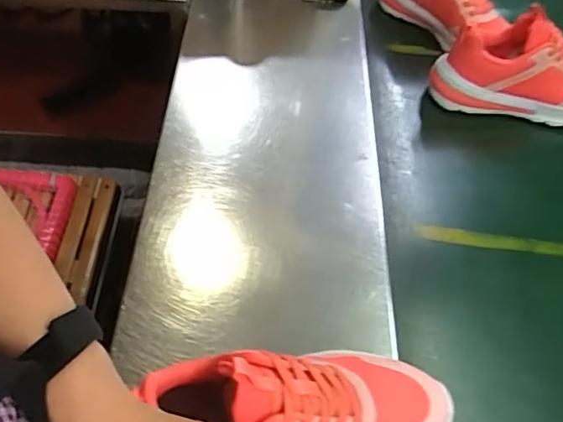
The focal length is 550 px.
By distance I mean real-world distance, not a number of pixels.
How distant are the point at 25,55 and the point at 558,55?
105.5 cm

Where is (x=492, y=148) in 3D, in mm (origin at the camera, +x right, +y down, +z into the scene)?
(287, -90, 819)

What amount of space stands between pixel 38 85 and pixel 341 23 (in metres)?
0.733

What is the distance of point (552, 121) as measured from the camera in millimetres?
797

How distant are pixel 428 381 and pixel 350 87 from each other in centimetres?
41.9

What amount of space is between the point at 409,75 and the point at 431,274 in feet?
1.030

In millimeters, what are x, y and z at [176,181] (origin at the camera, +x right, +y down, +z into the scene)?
(-126, -35, 644)

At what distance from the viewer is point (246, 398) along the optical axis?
0.384 meters

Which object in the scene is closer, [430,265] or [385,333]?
[385,333]

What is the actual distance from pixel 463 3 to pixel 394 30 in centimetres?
12.2

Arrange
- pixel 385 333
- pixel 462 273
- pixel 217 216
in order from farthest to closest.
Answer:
pixel 462 273 > pixel 217 216 > pixel 385 333

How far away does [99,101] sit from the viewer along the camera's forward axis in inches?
47.05

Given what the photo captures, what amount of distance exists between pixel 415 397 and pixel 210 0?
0.747 metres

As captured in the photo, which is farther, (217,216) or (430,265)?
(430,265)

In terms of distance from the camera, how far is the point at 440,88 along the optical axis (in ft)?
2.645

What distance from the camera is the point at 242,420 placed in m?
0.385

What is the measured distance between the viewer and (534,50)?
0.735 m

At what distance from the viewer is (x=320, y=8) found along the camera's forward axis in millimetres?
892

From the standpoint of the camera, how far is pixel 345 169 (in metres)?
0.675

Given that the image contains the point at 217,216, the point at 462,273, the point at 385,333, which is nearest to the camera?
the point at 385,333

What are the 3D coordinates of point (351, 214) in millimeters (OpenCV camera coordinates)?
(76, 3, 645)

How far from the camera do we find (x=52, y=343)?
298mm
